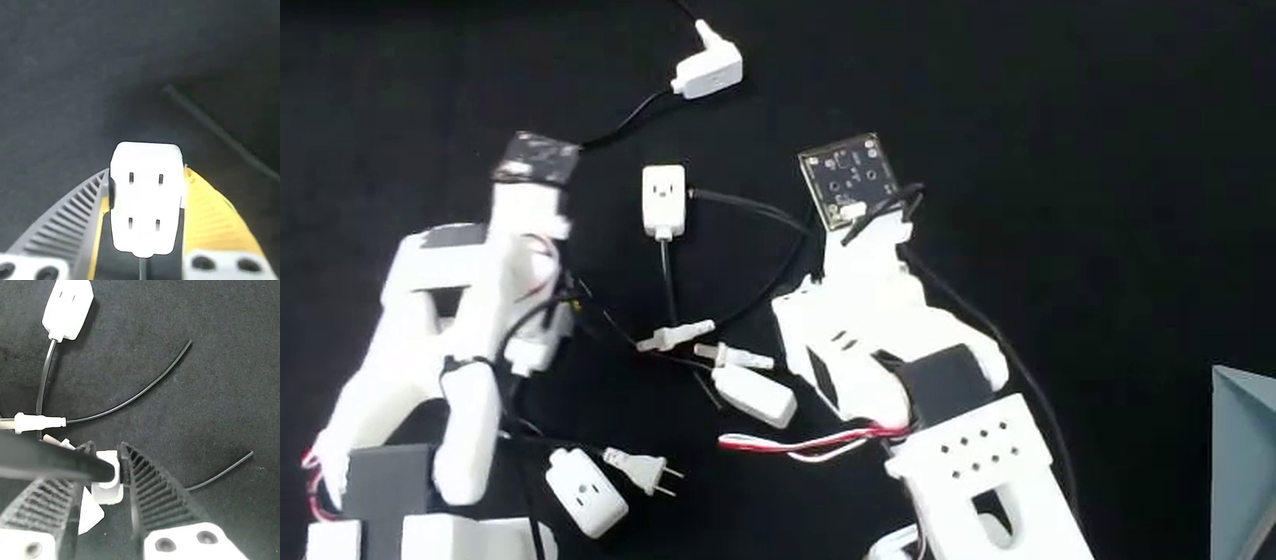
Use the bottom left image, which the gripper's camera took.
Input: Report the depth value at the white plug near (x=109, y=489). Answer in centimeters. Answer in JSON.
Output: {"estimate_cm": 11.6}
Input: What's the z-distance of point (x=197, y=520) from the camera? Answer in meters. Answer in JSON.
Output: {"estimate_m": 0.085}
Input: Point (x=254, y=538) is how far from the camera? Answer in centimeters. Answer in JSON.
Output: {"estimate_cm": 20.1}
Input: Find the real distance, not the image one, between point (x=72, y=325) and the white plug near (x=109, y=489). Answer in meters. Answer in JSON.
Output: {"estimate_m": 0.153}
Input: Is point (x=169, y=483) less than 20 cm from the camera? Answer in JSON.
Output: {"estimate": true}
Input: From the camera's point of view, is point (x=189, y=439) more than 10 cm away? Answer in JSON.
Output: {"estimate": true}
